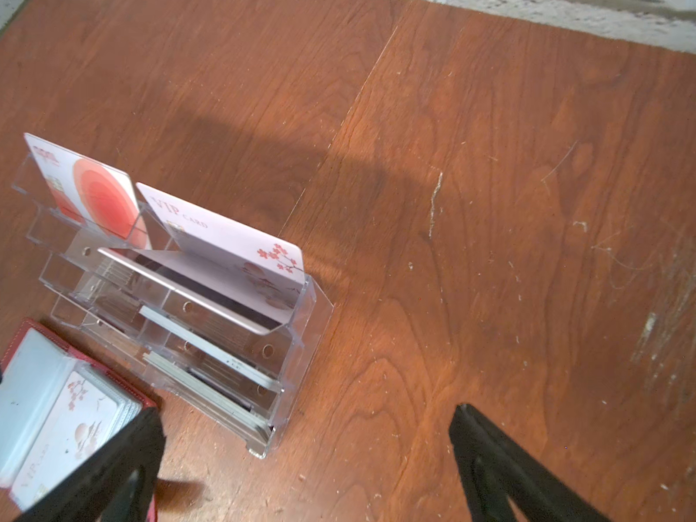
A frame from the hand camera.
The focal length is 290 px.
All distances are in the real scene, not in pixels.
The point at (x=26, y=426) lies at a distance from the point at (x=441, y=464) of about thirty-one centimetres.
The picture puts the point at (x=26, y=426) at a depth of twenty centimetres.
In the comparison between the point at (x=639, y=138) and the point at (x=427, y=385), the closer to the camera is the point at (x=427, y=385).
